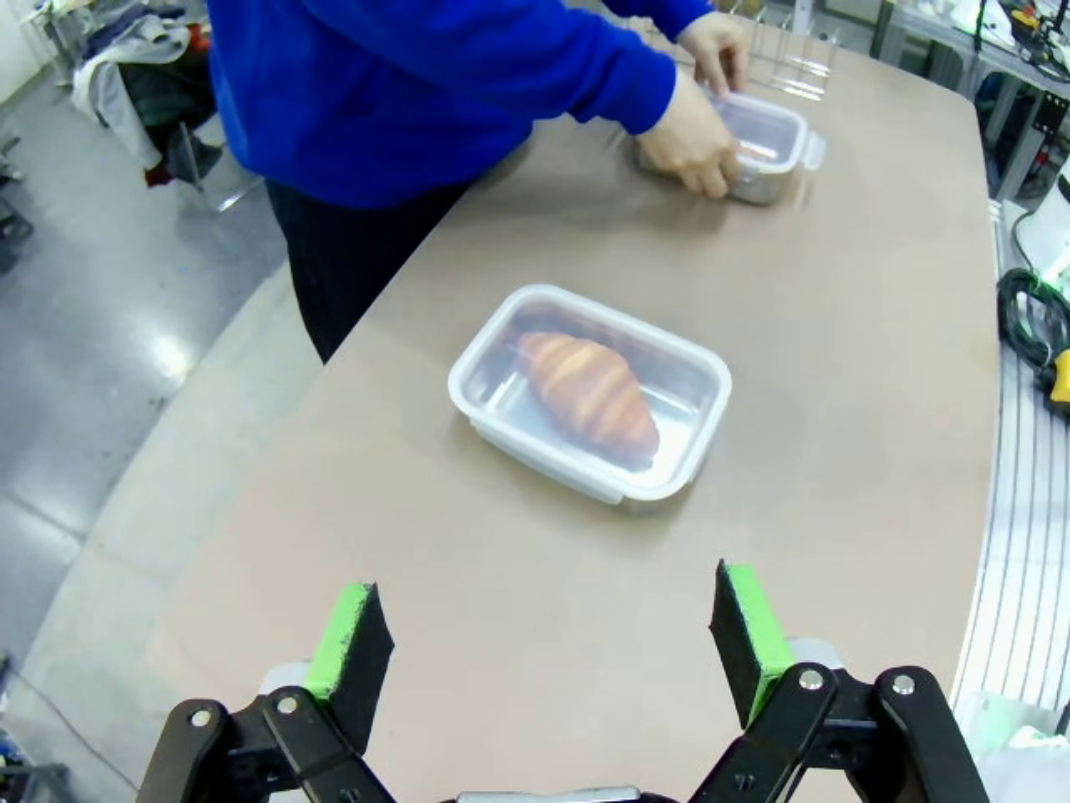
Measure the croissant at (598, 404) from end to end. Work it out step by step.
Actual size ≈ 12.1 cm
Opposite edges: (553, 334), (635, 462)
Apparent size = √((635 − 553)² + (462 − 334)²) = 152 px
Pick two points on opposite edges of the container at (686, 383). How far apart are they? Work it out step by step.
Actual size ≈ 19.9 cm
Opposite edges: (470, 343), (708, 449)
Apparent size = √((708 − 470)² + (449 − 343)²) = 261 px
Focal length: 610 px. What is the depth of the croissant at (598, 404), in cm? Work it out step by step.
Distance from the camera = focal length × actual size ÷ apparent size = 610 × 12.1 ÷ 152 = 48.6 cm
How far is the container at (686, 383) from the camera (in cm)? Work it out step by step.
Distance from the camera = focal length × actual size ÷ apparent size = 610 × 19.9 ÷ 261 = 46.5 cm
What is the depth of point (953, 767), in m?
0.066
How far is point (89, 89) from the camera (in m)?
1.437
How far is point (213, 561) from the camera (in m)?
0.446
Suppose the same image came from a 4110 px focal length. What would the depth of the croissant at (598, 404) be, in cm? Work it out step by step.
Distance from the camera = focal length × actual size ÷ apparent size = 4110 × 12.1 ÷ 152 = 327.2 cm
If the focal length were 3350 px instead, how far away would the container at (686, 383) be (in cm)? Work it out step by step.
Distance from the camera = focal length × actual size ÷ apparent size = 3350 × 19.9 ÷ 261 = 255.4 cm
